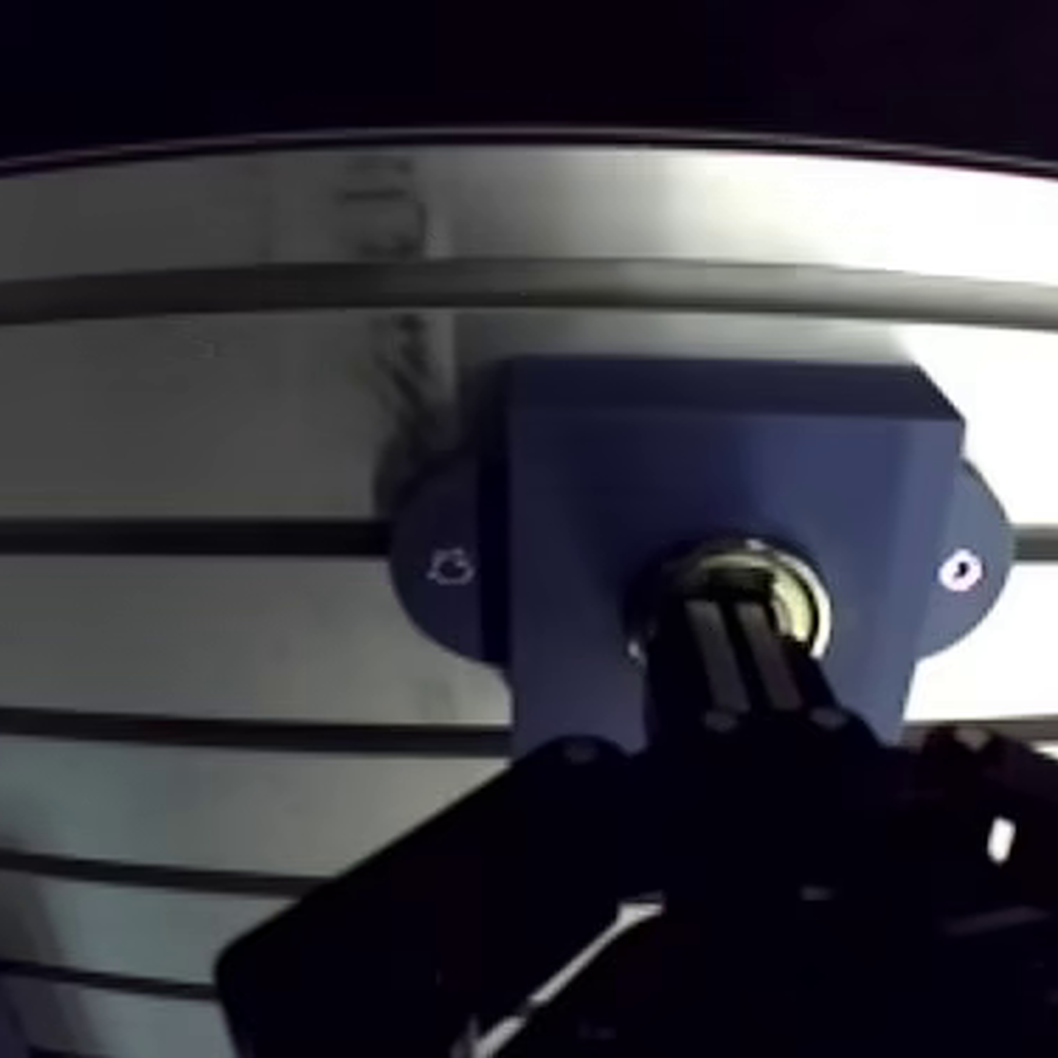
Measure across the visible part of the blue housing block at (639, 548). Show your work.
True size ≈ 11.7 cm
Edge pixels: (389, 562), (1010, 529)
Apparent size = √((1010 - 389)² + (562 - 529)²) = 622 px
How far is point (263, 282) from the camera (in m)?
0.184
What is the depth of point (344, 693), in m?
0.223
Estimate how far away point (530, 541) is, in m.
0.178
